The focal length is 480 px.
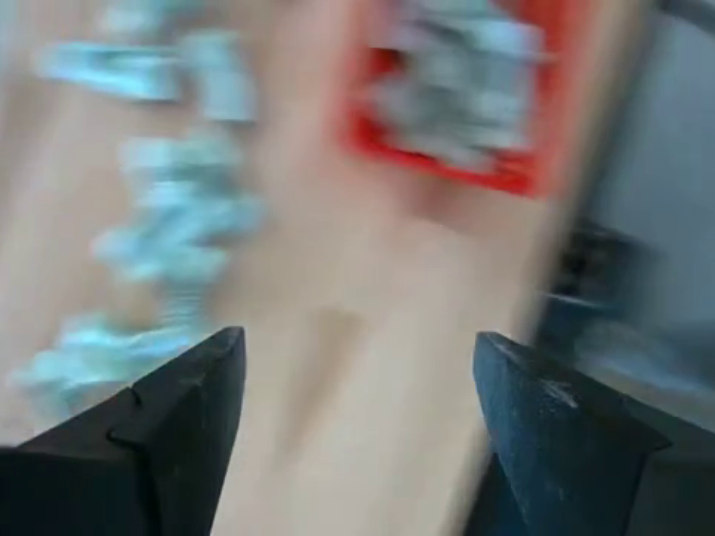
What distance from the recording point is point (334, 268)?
0.958 feet

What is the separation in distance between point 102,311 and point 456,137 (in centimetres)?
22.4

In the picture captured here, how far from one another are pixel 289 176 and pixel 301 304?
76 millimetres

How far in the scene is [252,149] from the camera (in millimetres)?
280

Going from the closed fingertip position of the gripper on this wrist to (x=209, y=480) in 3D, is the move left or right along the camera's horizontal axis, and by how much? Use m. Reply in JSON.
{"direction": "left", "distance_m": 0.027}

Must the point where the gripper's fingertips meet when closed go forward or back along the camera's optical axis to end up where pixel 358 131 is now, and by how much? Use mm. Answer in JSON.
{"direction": "forward", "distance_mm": 142}

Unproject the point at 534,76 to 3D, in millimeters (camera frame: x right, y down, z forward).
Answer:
(99, -108, 279)

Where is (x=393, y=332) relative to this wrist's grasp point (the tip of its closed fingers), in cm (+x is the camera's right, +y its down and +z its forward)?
(2.0, 2.0, 19.2)

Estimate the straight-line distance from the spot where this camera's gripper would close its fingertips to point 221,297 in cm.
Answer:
18.5

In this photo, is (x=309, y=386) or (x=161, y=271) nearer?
(x=161, y=271)

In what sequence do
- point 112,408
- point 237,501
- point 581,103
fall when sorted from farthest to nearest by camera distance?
1. point 581,103
2. point 237,501
3. point 112,408

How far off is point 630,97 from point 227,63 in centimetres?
26.9

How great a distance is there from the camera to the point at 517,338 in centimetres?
32.1

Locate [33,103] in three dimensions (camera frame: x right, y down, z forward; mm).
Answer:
(-177, -90, 251)

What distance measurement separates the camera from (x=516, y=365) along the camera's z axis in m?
0.092

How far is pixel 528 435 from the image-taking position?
88mm

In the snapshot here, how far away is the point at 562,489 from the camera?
79mm

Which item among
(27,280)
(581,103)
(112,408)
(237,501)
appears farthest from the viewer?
(581,103)

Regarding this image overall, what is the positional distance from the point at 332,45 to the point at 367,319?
16.7cm

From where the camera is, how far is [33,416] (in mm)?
252

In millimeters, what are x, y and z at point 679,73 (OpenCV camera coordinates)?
(238, -144, 374)

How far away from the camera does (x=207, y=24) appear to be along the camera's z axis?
27.3cm

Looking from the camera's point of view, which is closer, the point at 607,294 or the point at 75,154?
the point at 75,154

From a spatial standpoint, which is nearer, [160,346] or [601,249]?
[160,346]

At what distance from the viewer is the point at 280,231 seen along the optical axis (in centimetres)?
28.4

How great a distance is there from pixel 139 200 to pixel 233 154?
5.9 cm

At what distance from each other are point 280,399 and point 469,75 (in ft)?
0.709
